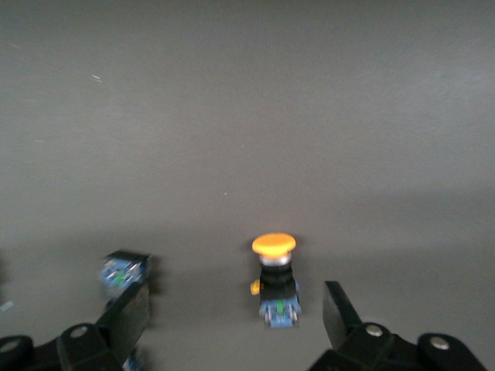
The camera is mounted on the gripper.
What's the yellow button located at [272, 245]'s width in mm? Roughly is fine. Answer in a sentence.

I'd say 37 mm.

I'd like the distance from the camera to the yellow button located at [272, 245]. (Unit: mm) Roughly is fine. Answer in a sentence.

The camera is 262 mm from the yellow button located at [272, 245].

